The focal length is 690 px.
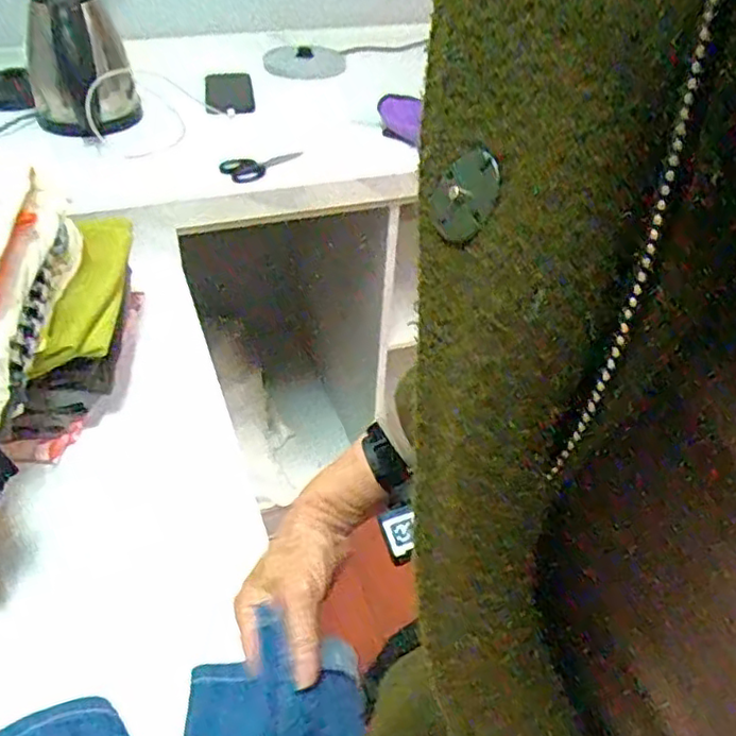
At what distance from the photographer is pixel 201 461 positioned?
4.667 feet

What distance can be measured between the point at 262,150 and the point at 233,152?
0.10 metres

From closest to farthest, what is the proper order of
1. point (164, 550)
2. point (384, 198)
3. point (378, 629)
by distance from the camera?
point (378, 629)
point (384, 198)
point (164, 550)

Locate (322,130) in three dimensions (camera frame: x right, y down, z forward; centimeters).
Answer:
(-8.8, -45.7, 132.3)

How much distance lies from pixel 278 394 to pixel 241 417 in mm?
97

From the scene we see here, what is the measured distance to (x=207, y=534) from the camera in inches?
58.93

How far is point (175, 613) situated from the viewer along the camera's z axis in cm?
146.4

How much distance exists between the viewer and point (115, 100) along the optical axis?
1113 millimetres

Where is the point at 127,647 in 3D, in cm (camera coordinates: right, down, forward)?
(-47.9, 55.7, 137.8)

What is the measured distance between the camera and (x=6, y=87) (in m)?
1.30

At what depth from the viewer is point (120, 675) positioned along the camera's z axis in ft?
4.46

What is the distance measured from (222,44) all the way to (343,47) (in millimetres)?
258

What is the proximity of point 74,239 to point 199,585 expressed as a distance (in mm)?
962

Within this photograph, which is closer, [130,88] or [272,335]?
[130,88]

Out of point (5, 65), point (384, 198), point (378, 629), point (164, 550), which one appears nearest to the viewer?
point (378, 629)

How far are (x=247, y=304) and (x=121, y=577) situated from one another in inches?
24.34

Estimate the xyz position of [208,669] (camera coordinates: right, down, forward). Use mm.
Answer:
(-119, 225, 514)

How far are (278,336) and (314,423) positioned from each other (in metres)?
0.28

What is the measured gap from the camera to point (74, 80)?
4.394ft

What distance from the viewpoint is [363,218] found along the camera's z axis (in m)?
1.13

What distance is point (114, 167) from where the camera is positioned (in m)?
1.07

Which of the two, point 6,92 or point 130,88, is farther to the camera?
point 6,92

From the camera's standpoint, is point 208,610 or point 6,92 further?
point 208,610
